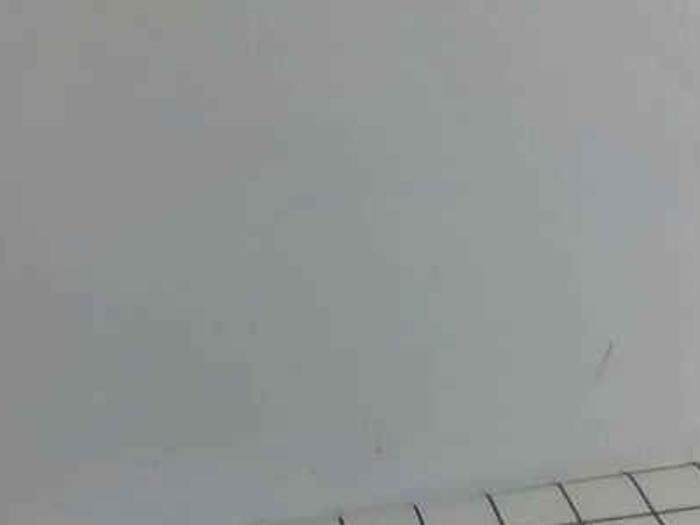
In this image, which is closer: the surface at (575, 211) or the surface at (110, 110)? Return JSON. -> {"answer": "surface at (110, 110)"}
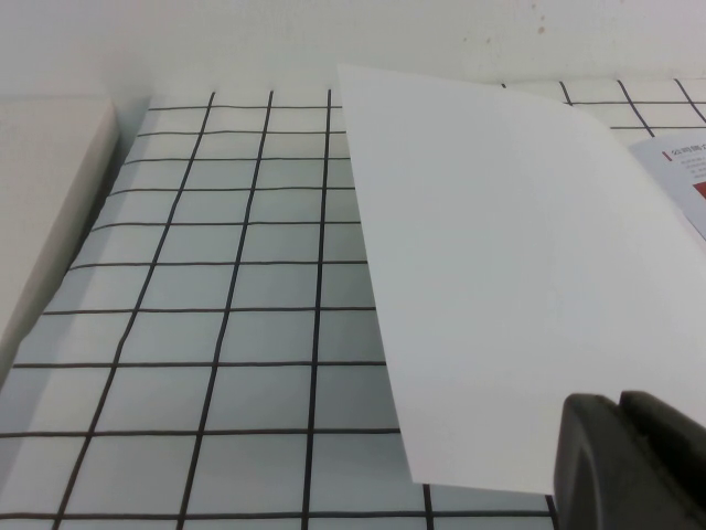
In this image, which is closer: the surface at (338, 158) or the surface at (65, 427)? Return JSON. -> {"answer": "surface at (65, 427)"}
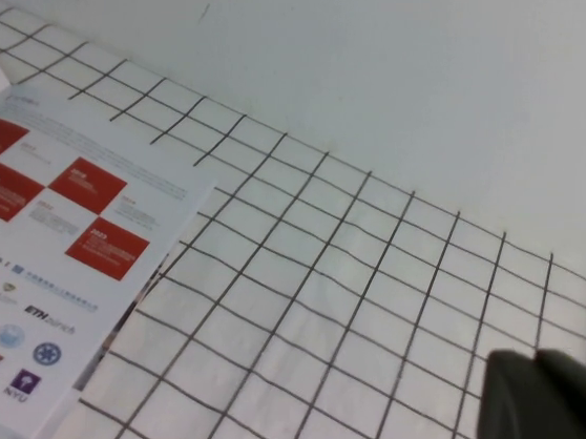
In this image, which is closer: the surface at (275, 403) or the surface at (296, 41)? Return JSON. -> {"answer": "surface at (275, 403)"}
